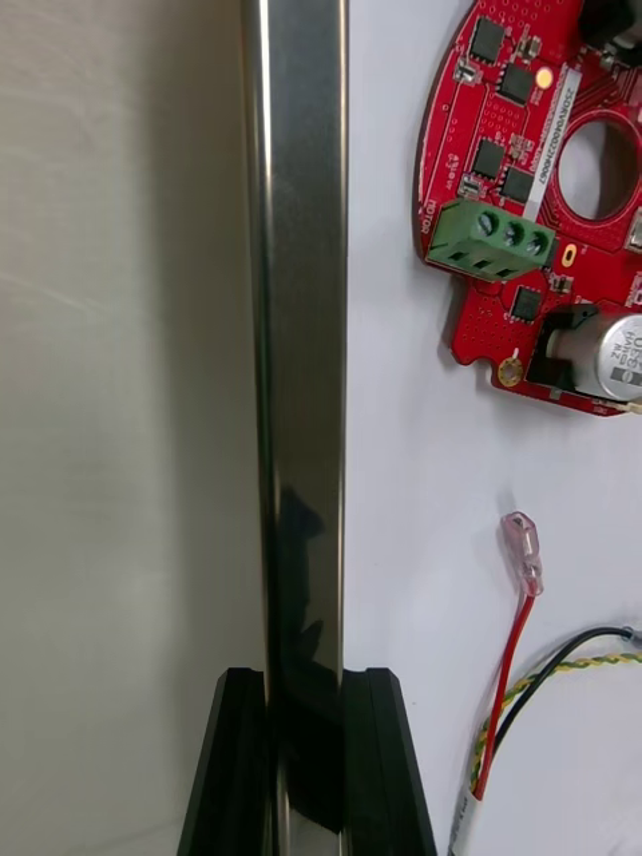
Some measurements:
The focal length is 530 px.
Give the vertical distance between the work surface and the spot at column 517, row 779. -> Its height is 0.0 cm.
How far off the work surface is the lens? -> The camera is at 11.4 cm.
